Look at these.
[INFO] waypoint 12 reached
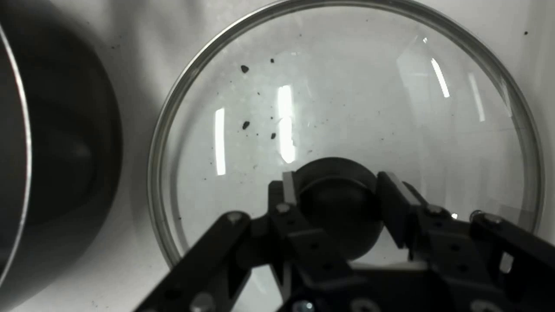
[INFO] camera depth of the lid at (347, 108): 0.228 m
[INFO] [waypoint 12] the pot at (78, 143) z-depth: 0.178 m
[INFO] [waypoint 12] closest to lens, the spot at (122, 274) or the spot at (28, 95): the spot at (28, 95)
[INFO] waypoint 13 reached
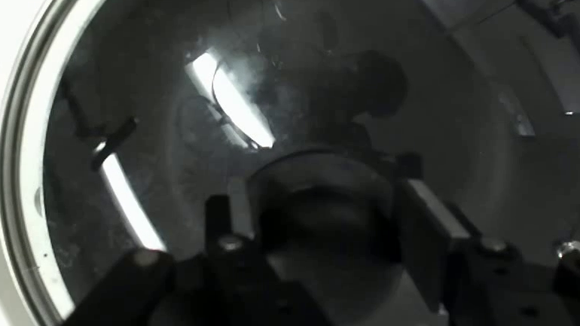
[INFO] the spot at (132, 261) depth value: 0.114 m
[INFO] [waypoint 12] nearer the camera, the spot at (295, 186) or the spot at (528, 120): the spot at (295, 186)
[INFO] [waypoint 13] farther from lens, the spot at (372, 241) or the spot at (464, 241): the spot at (372, 241)
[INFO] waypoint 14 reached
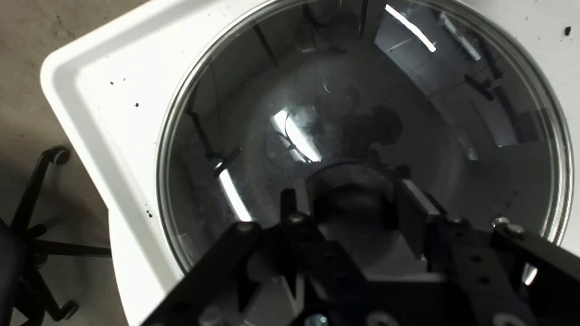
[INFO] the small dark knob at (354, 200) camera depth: 0.156 m
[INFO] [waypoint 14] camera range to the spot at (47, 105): 1.164 m
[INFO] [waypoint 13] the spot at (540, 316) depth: 0.102 m
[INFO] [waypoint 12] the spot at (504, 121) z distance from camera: 0.214 m
